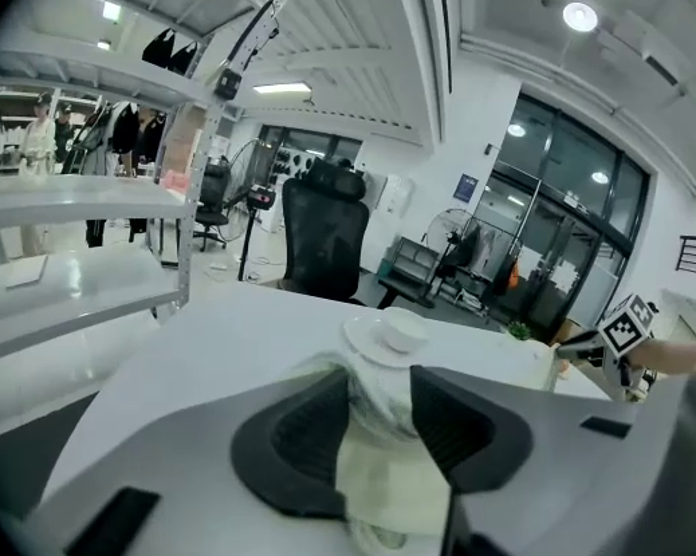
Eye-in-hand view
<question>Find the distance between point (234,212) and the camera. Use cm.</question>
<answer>314.5 cm</answer>
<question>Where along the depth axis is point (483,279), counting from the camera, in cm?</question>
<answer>303.8 cm</answer>
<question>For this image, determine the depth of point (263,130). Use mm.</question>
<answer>4349 mm</answer>
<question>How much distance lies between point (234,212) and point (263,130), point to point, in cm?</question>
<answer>291.3 cm</answer>
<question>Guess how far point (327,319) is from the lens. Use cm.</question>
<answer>36.4 cm</answer>
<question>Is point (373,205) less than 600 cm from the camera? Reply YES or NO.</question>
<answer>YES</answer>
